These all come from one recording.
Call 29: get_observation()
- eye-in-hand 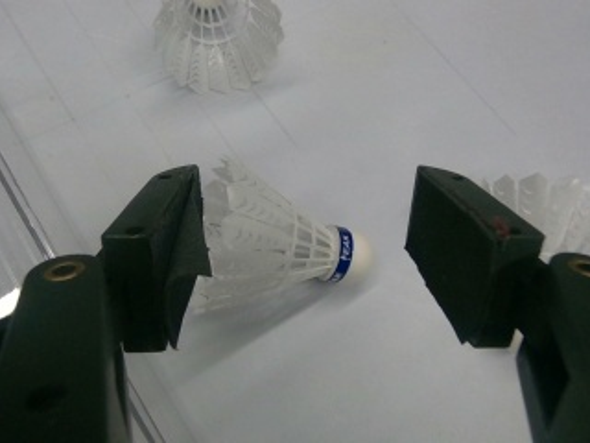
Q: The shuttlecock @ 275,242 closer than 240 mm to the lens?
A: Yes
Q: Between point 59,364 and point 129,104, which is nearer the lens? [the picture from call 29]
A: point 59,364
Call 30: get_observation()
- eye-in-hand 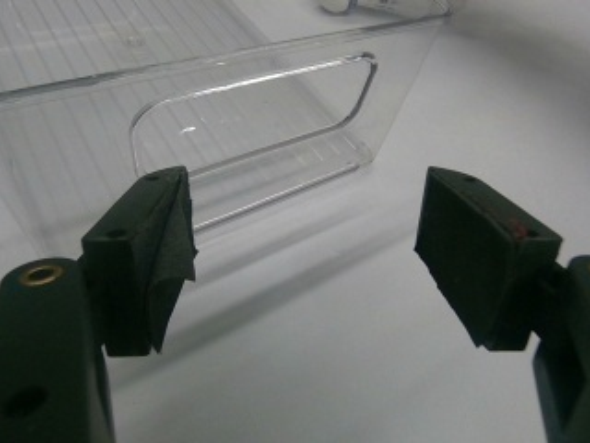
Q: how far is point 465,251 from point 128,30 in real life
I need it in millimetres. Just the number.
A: 225
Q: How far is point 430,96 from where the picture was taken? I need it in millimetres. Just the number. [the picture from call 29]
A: 244
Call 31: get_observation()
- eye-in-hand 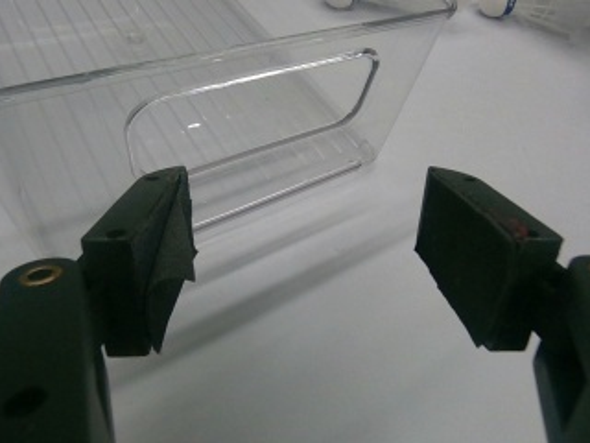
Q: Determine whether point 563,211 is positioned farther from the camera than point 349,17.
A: No
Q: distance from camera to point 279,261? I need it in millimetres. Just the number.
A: 160
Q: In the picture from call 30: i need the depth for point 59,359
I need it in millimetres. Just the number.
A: 54
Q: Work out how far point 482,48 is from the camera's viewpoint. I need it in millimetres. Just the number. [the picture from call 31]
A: 295
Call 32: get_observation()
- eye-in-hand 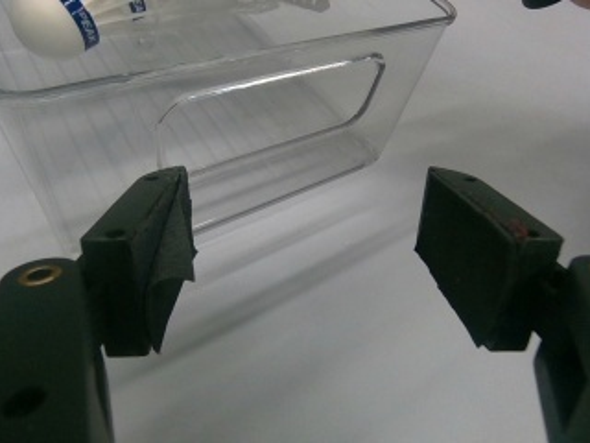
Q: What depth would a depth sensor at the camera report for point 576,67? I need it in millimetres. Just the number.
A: 336
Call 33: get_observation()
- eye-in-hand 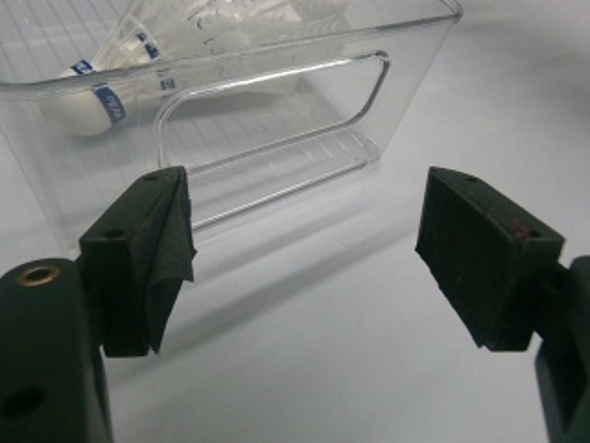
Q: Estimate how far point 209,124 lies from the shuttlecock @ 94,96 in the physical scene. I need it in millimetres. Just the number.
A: 110
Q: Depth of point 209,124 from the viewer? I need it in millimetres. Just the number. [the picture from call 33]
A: 197
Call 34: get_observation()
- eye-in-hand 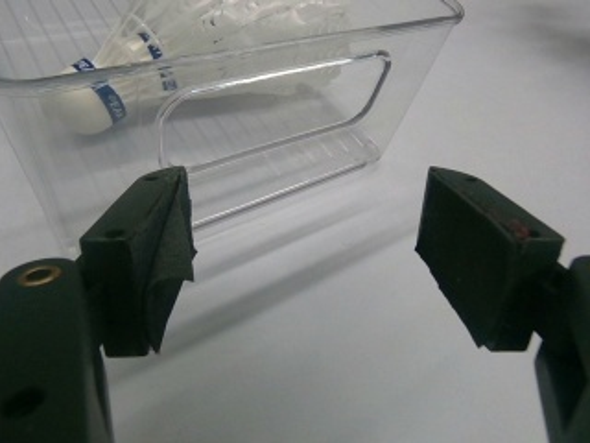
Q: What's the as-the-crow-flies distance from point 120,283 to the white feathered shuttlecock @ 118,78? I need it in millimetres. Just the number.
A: 47
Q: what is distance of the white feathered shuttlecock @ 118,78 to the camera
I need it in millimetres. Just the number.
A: 88
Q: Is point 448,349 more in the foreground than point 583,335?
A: No
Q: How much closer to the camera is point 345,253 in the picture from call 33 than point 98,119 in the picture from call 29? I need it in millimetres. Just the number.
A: 34
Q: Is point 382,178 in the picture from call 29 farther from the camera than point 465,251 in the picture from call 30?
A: Yes
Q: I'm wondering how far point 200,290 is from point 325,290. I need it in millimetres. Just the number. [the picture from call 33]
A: 49
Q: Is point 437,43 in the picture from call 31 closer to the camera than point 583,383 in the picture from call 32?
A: No
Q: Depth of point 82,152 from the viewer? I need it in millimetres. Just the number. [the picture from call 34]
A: 100
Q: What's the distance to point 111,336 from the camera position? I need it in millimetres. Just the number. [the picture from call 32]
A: 75
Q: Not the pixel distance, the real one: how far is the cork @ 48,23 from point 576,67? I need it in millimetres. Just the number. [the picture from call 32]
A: 381
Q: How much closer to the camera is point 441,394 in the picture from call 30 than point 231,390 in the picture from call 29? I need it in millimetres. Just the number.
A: 27
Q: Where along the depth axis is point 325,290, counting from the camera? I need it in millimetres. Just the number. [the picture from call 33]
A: 160
